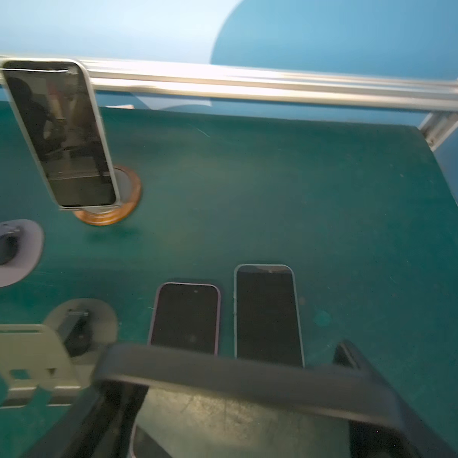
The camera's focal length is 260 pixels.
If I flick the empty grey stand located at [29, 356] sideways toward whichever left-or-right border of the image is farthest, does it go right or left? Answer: right
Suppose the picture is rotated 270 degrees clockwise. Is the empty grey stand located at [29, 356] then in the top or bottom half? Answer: bottom
